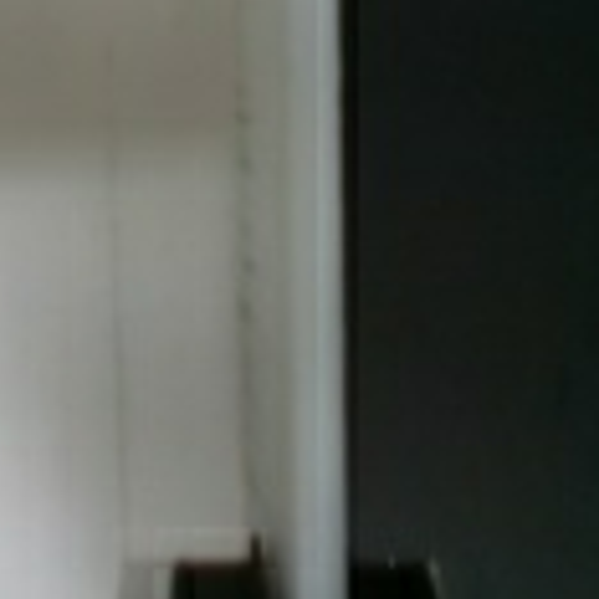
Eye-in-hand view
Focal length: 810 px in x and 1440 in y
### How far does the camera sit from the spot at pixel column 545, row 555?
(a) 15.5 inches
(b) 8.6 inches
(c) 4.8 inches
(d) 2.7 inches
(b)

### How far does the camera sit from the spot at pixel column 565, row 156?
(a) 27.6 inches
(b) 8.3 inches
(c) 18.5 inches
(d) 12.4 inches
(b)

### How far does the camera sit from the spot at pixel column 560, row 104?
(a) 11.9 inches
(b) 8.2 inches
(b)

